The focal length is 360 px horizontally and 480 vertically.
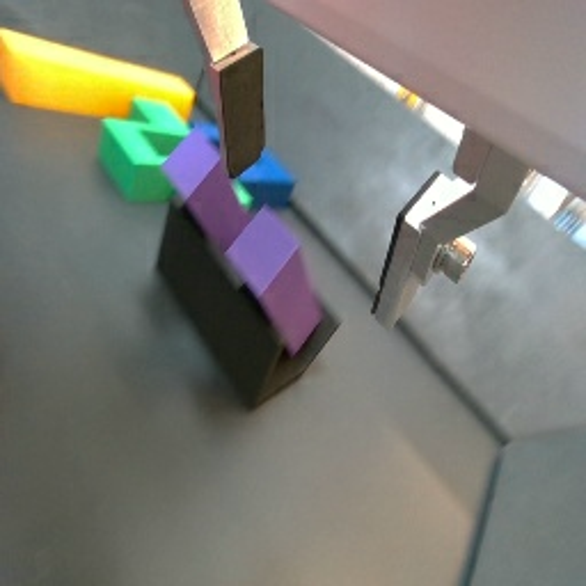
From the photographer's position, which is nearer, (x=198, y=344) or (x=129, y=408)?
(x=129, y=408)

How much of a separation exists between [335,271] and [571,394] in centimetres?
25.6

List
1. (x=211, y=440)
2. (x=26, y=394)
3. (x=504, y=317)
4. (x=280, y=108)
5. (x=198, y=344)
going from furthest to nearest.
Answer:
1. (x=280, y=108)
2. (x=504, y=317)
3. (x=198, y=344)
4. (x=211, y=440)
5. (x=26, y=394)

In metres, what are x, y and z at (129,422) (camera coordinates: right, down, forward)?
(-0.085, 0.051, 0.193)

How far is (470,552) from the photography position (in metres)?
0.24

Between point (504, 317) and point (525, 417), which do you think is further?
point (504, 317)

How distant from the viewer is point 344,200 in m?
0.47

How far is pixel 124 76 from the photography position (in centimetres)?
39.6

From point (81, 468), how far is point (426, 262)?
0.546ft

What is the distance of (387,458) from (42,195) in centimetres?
30.2

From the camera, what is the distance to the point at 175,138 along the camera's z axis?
0.38m

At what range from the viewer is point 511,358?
374mm

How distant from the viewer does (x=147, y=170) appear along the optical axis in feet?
1.04

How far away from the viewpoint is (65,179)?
298 millimetres

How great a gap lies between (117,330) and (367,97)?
16.57 inches

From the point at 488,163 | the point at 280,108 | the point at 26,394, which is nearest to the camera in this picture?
the point at 488,163

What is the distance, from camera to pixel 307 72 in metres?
0.54

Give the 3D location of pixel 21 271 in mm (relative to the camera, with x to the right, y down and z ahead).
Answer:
(-165, -11, 221)

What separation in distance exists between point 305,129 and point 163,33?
0.768 ft

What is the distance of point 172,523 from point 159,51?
1.653 feet

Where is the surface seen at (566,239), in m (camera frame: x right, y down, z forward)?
(0.313, -0.047, 0.396)

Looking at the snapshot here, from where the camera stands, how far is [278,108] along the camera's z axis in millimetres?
528

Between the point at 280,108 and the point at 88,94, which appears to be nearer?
the point at 88,94
